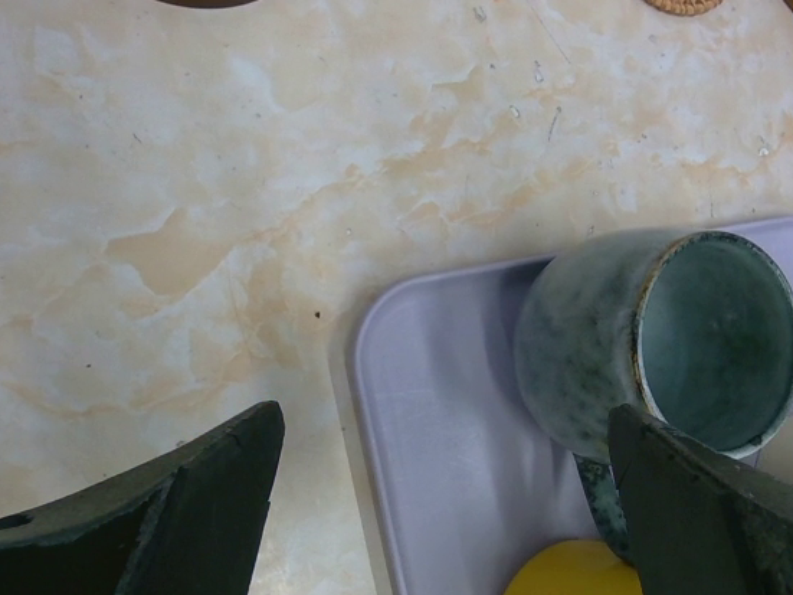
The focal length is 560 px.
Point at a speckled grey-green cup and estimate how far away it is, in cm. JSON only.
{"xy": [669, 323], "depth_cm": 25.4}
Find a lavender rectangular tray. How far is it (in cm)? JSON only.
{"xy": [478, 490], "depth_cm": 24.9}
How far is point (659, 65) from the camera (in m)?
0.300
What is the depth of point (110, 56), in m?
0.203
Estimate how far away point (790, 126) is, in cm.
33.7
